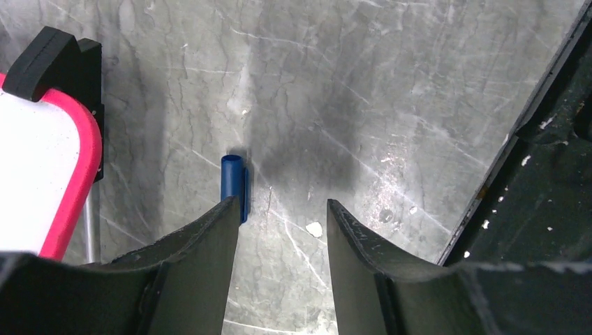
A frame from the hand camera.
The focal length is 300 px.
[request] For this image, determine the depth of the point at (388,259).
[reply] About 76 mm.
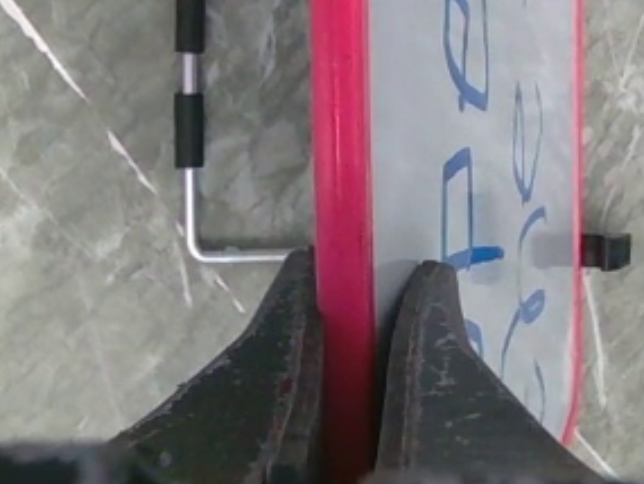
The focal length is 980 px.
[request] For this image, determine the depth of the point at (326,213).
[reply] About 115 mm.
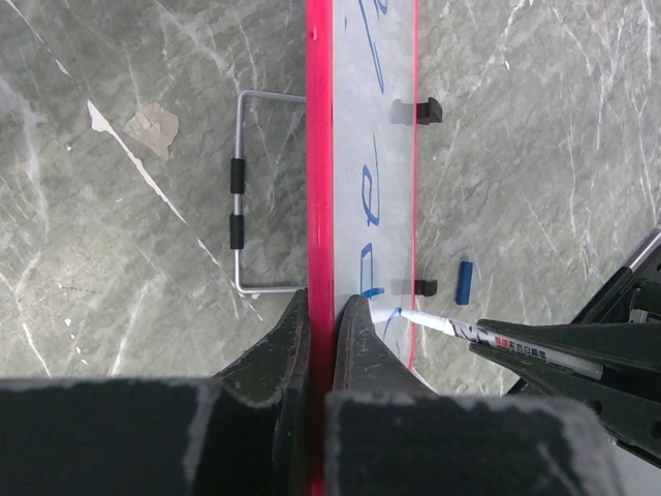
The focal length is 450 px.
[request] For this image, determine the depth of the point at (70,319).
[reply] About 305 mm.
